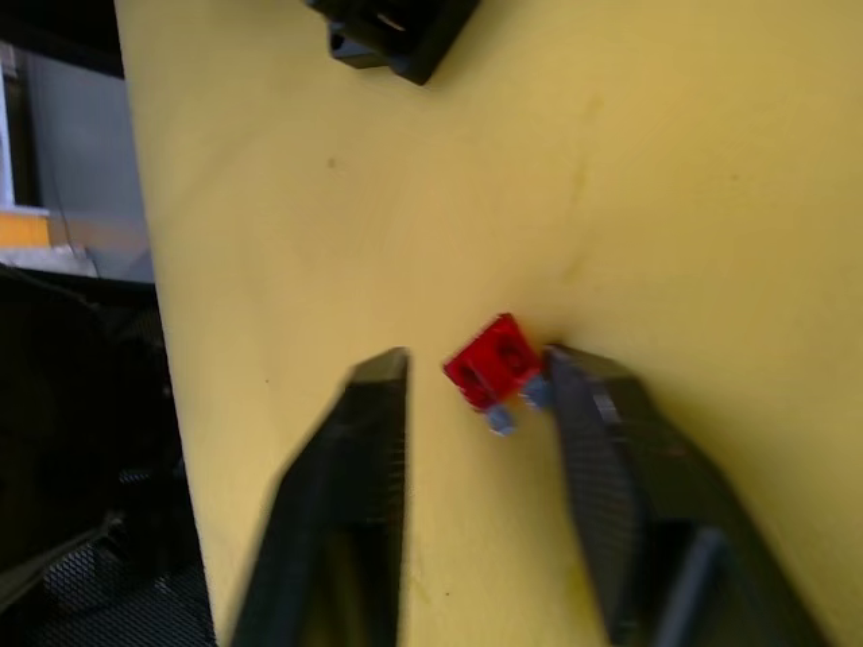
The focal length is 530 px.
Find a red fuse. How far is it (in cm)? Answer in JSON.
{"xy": [499, 364], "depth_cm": 9.8}
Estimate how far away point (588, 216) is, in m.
0.094
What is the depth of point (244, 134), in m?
0.174
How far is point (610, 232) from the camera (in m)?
0.091
